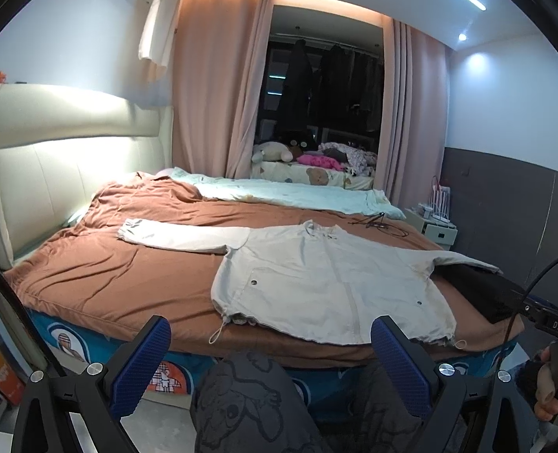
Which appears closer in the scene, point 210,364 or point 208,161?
point 210,364

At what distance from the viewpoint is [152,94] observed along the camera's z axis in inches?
59.21

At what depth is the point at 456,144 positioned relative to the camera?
68.06 inches

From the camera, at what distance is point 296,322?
44.7cm

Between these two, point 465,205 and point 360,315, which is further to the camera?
point 465,205

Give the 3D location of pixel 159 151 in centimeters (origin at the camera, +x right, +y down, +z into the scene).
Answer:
(-94.0, -61.2, 168.3)

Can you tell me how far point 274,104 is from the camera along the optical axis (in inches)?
93.53

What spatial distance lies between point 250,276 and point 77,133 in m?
1.041

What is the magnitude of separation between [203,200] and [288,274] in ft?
2.879

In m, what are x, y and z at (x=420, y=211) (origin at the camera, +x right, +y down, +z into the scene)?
(1.219, -0.144, 1.830)

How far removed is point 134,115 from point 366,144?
222.9 cm

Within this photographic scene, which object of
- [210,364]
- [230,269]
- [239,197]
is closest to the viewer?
[210,364]

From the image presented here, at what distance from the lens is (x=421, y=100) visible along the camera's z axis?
5.661 feet

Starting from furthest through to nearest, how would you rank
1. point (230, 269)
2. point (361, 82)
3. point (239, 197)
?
point (361, 82) > point (239, 197) > point (230, 269)

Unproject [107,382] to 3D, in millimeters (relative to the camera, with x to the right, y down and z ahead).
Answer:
(-55, 49, 50)

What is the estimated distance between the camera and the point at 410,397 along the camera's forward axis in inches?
2.37

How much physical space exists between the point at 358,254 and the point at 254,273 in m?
0.424

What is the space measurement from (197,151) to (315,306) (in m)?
1.771

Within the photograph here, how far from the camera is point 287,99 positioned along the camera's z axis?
2.237m

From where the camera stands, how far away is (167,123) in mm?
1726

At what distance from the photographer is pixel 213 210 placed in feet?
3.863

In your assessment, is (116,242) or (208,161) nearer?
(116,242)

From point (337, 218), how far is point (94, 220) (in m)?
1.192
